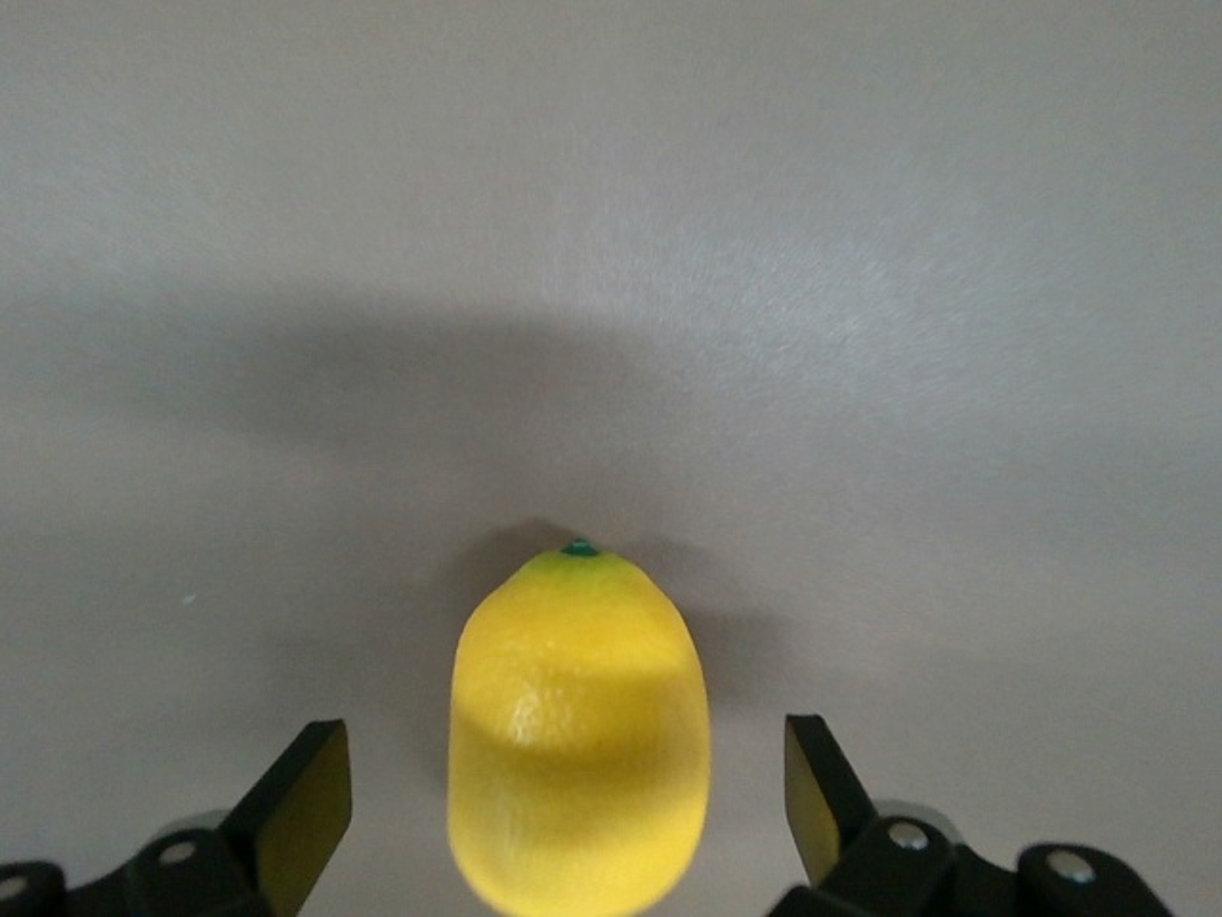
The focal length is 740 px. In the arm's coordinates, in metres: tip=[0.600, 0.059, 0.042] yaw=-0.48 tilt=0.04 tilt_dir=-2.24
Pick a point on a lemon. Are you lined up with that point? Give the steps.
Lemon: at (579, 726)
Going straight down, the gripper lands at: (567, 730)
Gap right in the picture ≈ 0.004 m
Gap up in the picture ≈ 0.009 m
Picture right, in the arm's axes = (cos(yaw), sin(yaw)) = (cos(-0.48), sin(-0.48)) = (0.887, -0.462)
Picture up, in the arm's axes = (-sin(yaw), cos(yaw)) = (0.462, 0.887)
Move = gap right × picture right + gap up × picture up = 0.004 × (0.887, -0.462) + 0.009 × (0.462, 0.887) = (0.008, 0.006) m
Target = tip + move = (0.600, 0.059) + (0.008, 0.006) = (0.608, 0.065) m
Length of the move = √(0.008² + 0.006²) = 0.010 m
Lined up (within 0.02 m)? 0.010 < 0.02, so yes
